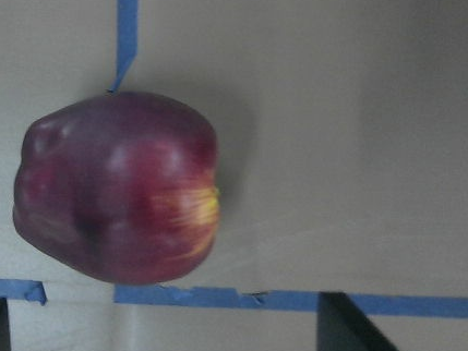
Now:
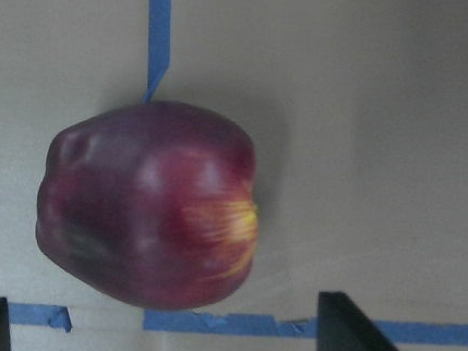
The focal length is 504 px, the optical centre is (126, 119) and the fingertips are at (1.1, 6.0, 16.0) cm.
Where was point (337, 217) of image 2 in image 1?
[296, 197]
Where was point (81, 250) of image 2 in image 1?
[55, 233]
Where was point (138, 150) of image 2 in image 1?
[108, 142]
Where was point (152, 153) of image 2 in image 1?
[121, 145]
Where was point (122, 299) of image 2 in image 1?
[95, 276]
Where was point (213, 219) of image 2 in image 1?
[178, 206]
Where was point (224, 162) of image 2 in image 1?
[188, 153]
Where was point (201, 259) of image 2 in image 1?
[167, 242]
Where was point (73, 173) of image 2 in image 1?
[47, 163]
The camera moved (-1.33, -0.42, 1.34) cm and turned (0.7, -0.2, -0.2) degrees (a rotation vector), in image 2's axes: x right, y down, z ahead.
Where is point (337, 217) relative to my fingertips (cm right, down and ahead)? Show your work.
Same point in image 1: (296, 197)
Lens distortion: small
Without the rotation = (296, 197) rotated by (-0.7, 0.2, 0.2) degrees = (298, 204)
Parallax in x = 298 − 337 = -39 px
Pixels from centre = 298 − 126 = 172 px
Depth = (focal length × move right − pixels from centre × move ahead) ÷ parallax = (504 × (-1.33) − 172 × 1.34) ÷ (-39) = (-670.32 − 230.48) ÷ (-39) = -900.8 ÷ (-39) = 23.1 cm
Right of the camera = (x − centre x) × depth ÷ focal length = (337 − 126) × 23.1 ÷ 504 = 9.7 cm
Down from the camera = (y − centre y) × depth ÷ focal length = (217 − 119) × 23.1 ÷ 504 = 4.5 cm
From the fingertips = (right, down, depth) − fingertips = (9.7, 4.5, 23.1) − (1.1, 6.0, 16.0) = (8.6, -1.5, 7.1) cm
Would closing now pinch that exact spot? no
